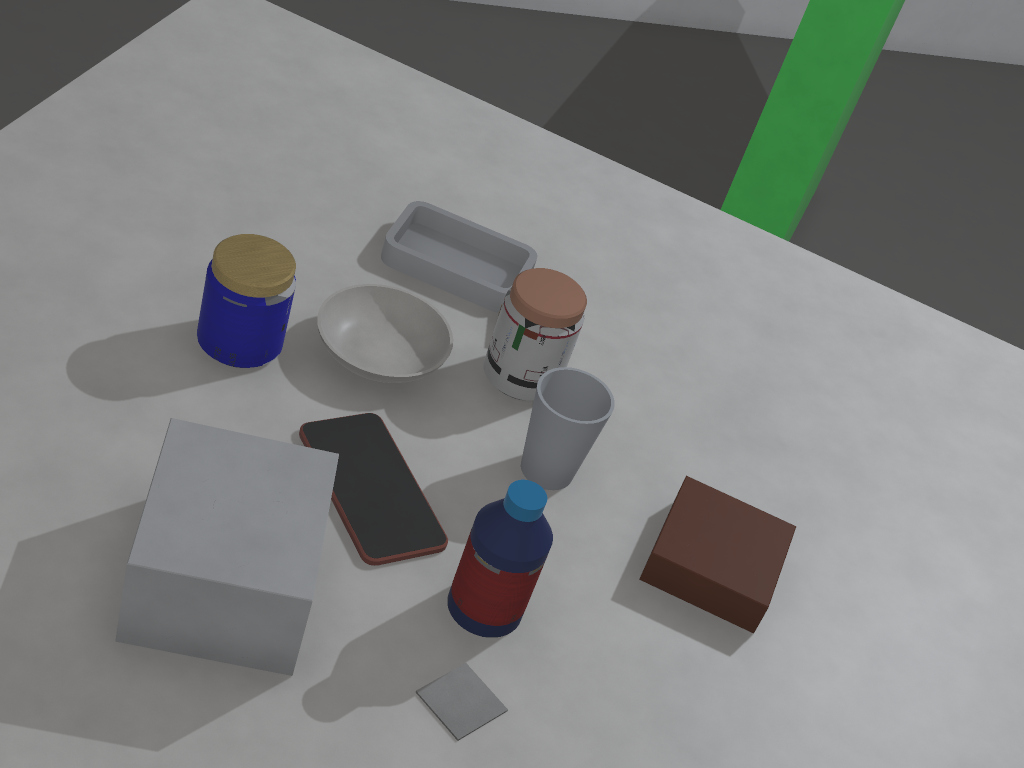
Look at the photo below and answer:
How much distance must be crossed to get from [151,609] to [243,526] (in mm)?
85

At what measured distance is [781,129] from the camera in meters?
2.762

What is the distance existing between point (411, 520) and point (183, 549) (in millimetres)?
234

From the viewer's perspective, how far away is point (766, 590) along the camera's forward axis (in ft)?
4.219

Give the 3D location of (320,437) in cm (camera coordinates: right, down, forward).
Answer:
(-16.0, 4.5, 132.2)

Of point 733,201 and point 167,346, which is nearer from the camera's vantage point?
point 167,346

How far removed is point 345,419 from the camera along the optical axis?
1.345 m

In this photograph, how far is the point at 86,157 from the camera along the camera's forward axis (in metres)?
1.529

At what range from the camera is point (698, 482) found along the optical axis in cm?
136.0

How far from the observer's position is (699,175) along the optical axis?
3596mm

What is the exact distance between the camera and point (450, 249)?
1.564 meters

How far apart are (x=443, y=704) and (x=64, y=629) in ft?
0.910

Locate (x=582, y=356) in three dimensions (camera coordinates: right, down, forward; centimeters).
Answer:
(6.7, -2.6, 150.0)

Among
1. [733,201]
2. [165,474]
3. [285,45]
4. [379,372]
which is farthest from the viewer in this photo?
[733,201]

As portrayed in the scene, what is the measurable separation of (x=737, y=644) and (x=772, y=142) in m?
1.651

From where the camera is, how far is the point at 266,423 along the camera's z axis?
1329 millimetres

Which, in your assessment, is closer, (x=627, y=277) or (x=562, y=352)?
(x=562, y=352)

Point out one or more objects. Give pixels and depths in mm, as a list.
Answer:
- bottle (501, 562): 1165 mm
- phone (376, 490): 1294 mm
